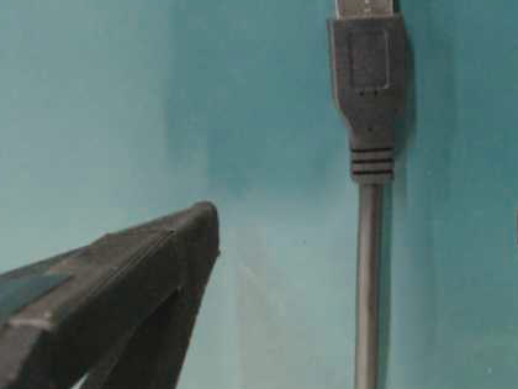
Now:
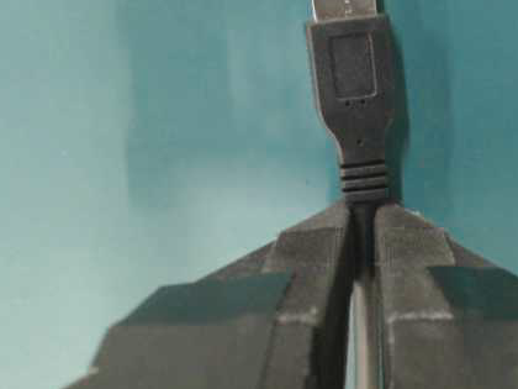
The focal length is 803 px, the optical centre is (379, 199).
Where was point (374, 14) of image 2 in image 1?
[390, 14]
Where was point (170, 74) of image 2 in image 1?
[202, 66]
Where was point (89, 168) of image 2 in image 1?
[124, 150]
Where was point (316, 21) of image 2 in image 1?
[338, 18]
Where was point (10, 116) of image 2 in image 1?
[54, 101]
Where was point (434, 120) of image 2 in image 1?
[439, 112]
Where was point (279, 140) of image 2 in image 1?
[298, 127]
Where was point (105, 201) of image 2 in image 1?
[137, 181]
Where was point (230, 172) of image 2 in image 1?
[252, 156]
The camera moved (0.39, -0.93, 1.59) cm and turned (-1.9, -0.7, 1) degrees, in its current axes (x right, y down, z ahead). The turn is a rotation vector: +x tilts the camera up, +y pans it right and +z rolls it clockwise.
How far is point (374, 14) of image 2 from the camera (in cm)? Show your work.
Match in image 1: (390, 14)
Lens distortion: small
With the camera's turn undone = (390, 14) rotated by (1.9, 0.7, -1) degrees = (396, -15)
Shift in y = -15 - 14 = -29 px
Pixels from centre = -15 - 199 = -214 px
Depth = (focal length * move down - pixels from centre * move ahead) / shift = (803 * (-0.93) - (-214) * 1.59) / (-29) = (-746.79 - (-340.26)) / (-29) = -406.53 / (-29) = 14.0 cm
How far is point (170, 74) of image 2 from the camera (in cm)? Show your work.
Match in image 1: (202, 66)
Lens distortion: small
With the camera's turn undone = (202, 66) rotated by (1.9, 0.7, -1) degrees = (209, 42)
Shift in x = 209 - 170 = 39 px
Pixels from centre = 209 - 379 = -170 px
Depth = (focal length * move right - pixels from centre * move ahead) / shift = (803 * 0.39 - (-170) * 1.59) / 39 = (313.17 - (-270.3)) / 39 = 583.47 / 39 = 15.0 cm
